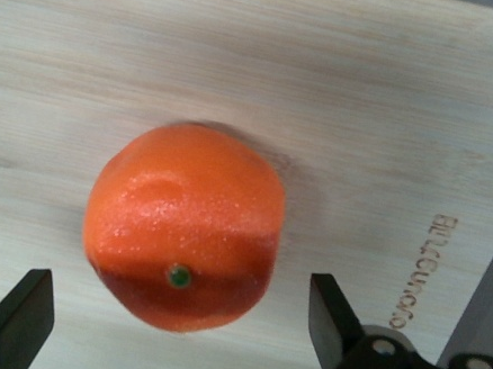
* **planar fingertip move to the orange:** Right 0.002 m / up 0.039 m.
